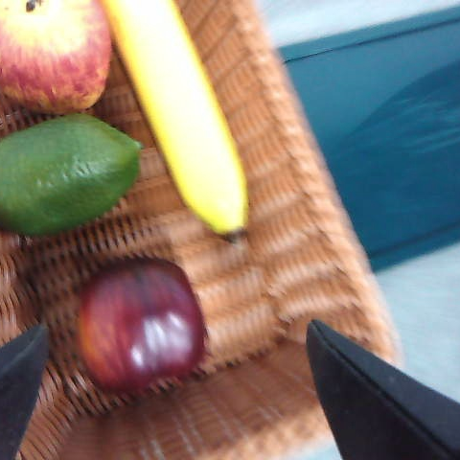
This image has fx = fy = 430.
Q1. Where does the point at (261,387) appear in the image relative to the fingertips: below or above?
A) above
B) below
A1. B)

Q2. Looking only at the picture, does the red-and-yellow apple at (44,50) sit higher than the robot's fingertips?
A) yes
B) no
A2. A)

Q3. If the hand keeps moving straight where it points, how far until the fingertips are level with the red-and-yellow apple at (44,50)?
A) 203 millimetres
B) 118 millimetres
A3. B)

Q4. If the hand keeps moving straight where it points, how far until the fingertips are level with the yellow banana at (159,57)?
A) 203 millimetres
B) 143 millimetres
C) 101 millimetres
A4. B)

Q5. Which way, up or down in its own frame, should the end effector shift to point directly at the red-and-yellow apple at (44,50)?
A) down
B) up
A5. B)

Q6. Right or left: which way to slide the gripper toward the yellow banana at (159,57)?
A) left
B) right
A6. A)

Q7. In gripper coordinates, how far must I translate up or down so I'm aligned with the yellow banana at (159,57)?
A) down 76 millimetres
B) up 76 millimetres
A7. B)

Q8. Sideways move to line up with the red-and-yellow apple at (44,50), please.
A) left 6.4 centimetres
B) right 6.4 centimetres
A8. A)

